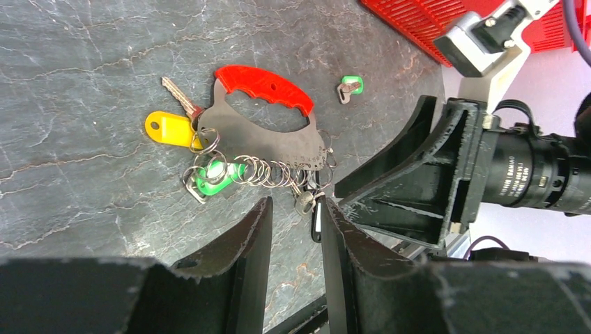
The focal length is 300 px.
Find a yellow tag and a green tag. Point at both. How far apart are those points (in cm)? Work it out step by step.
Yellow tag: at (169, 130), depth ~ 20.3 cm
Green tag: at (210, 189), depth ~ 22.3 cm
Gap in the image plane ~ 4.7 cm
Depth gap = 22.3 - 20.3 = 2.0 cm
Total distance = sqrt(gap in the image plane**2 + depth gap**2) = sqrt(4.7**2 + 2.0**2) = 5.1 cm
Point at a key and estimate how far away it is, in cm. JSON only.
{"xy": [194, 110], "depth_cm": 21.9}
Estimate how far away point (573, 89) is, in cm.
58.1
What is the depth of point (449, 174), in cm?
19.9
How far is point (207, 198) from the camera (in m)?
0.22
